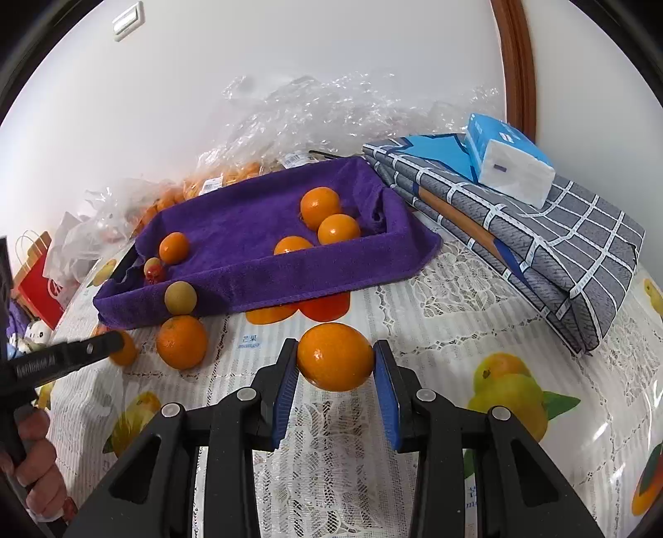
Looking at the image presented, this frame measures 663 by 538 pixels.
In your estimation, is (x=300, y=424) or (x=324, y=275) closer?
(x=300, y=424)

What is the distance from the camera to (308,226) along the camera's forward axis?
238 millimetres

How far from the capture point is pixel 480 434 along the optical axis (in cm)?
6.1

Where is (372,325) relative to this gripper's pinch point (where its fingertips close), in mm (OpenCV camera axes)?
(23, -7, 35)

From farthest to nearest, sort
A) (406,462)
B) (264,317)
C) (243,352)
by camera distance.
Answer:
(264,317) > (243,352) > (406,462)

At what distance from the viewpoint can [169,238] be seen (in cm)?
25.1

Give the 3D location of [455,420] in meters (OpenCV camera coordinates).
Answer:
(0.036, 0.042, 0.063)

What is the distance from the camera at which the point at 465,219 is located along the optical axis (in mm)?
187

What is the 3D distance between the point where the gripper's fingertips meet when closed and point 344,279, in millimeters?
64

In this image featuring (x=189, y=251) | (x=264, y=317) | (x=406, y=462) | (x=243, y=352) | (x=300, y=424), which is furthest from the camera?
(x=189, y=251)

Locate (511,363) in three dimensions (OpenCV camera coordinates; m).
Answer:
(0.106, 0.050, 0.122)

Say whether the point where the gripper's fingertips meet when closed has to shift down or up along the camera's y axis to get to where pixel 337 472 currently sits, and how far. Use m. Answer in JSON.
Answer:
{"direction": "down", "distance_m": 0.057}

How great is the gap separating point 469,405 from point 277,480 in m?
0.108

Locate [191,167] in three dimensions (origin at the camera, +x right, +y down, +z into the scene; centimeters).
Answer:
(-31.5, -24.7, 45.1)

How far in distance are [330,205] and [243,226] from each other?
0.413 feet

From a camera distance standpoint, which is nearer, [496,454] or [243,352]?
[496,454]

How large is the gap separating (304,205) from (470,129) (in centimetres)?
27.4

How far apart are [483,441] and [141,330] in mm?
277

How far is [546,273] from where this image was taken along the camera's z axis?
0.125m

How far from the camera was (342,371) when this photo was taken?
0.101 metres

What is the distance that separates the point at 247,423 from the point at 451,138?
420 mm

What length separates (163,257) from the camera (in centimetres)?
24.9

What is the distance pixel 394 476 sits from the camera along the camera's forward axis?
9.2 cm

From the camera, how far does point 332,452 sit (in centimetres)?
10.8

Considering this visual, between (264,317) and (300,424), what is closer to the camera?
(300,424)

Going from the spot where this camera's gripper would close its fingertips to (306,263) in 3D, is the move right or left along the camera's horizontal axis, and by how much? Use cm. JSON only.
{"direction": "left", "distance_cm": 2.2}

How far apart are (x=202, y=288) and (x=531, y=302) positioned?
0.804ft
